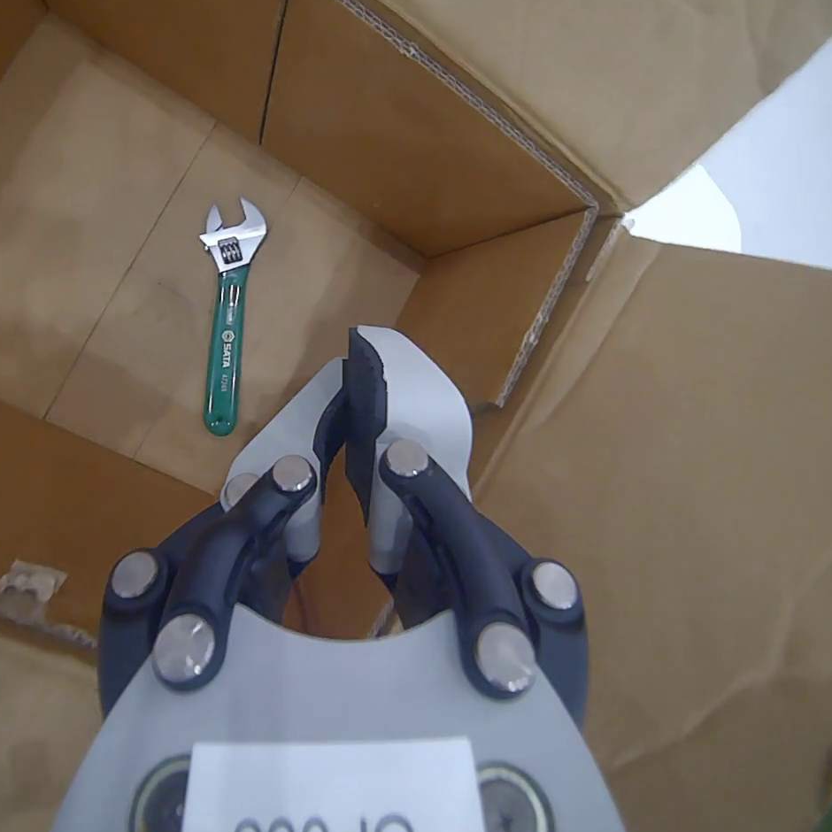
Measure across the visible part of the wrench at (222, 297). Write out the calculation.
Real size ~ 12.6 cm
Edges: (204, 416), (233, 227)
Size in the image = sqrt((233 - 204)**2 + (416 - 227)**2) = 191 px
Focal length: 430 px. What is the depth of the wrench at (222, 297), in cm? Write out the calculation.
Distance from the camera = focal length * real size / size in the image = 430 * 12.6 / 191 = 28.4 cm
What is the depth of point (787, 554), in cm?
10.3
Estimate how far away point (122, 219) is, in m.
0.264
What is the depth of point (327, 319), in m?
0.304
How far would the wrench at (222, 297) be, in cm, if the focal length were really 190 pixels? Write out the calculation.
Distance from the camera = focal length * real size / size in the image = 190 * 12.6 / 191 = 12.5 cm
